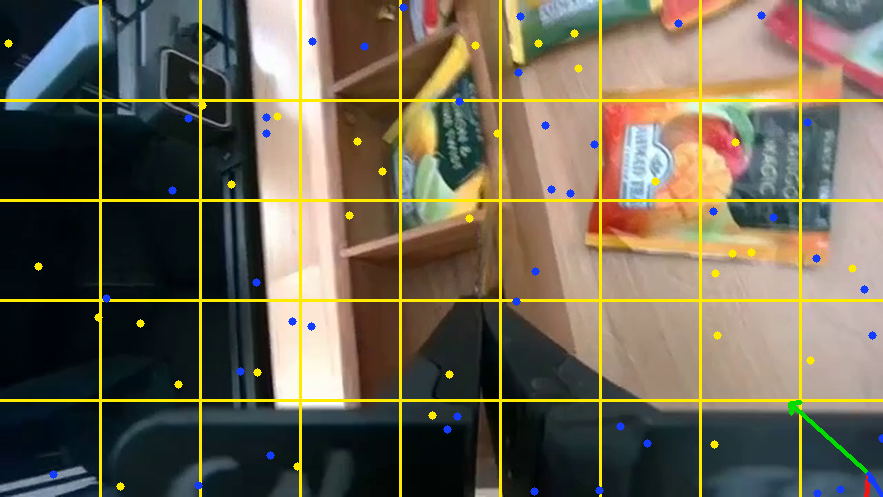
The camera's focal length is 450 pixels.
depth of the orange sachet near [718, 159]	6.3 inches
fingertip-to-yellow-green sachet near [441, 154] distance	3.5 inches
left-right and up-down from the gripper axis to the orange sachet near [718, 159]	right: 3.5 inches and up: 1.2 inches
